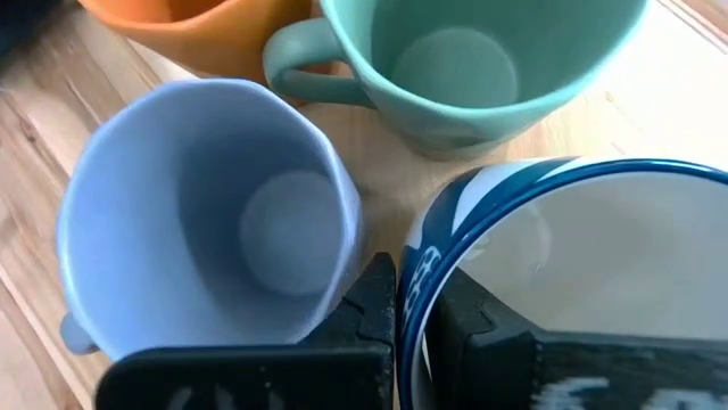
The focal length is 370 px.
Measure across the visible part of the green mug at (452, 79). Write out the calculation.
Actual size ≈ 10.2 cm
Opposite edges: (267, 79), (592, 79)
Apparent size = 592 − 267 = 325 px
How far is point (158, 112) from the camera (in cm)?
11.1
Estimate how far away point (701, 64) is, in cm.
21.9
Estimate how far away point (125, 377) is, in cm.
3.5
